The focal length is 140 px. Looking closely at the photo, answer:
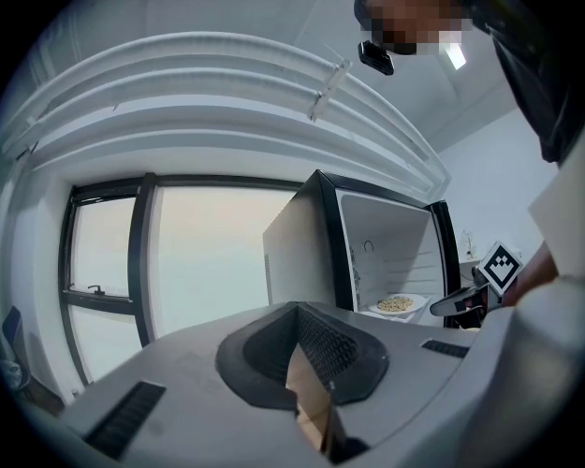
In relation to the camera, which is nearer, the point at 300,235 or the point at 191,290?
the point at 300,235

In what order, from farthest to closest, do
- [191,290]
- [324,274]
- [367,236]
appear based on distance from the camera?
1. [191,290]
2. [367,236]
3. [324,274]

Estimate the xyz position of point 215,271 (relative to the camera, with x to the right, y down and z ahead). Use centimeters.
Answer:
(-48.6, 24.1, 81.7)

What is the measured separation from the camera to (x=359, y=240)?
1.450ft

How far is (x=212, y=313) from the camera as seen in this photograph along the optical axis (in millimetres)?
746

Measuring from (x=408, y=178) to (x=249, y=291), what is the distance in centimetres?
231.6

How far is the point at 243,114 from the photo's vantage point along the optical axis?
27.76 inches

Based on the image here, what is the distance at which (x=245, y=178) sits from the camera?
1009 millimetres

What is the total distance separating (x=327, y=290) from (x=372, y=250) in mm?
403

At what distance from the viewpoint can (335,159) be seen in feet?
3.443

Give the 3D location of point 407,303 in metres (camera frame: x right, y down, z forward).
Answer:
(0.295, 0.180, 0.282)

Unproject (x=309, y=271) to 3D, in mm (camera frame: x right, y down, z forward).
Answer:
(21, 48, 173)

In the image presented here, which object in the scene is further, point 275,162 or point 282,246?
point 275,162

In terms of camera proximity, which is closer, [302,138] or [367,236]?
[367,236]

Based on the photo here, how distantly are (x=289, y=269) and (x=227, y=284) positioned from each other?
76.3cm

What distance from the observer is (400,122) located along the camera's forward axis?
0.744 m

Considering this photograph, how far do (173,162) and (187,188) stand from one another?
21.7cm

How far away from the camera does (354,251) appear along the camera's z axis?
0.423m

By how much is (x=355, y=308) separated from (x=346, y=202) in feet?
0.434

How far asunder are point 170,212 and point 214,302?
67.2 centimetres

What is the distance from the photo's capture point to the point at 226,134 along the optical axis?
730 mm

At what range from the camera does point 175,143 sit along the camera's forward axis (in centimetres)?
59.3

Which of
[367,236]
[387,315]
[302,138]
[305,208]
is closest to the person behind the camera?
[305,208]
